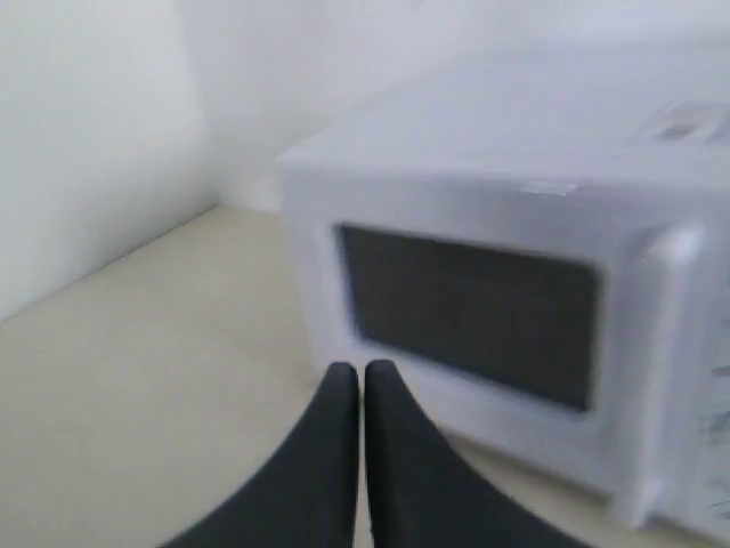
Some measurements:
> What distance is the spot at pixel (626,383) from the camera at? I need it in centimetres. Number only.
34.8
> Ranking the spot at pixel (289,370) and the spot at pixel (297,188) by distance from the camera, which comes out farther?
spot at pixel (289,370)
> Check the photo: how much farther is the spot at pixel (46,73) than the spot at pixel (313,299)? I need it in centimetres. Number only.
29.6
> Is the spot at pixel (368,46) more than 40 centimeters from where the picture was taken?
Yes
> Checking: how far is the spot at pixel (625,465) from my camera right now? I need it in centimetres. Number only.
36.7
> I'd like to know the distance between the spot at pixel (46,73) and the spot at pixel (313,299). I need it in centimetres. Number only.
59.1
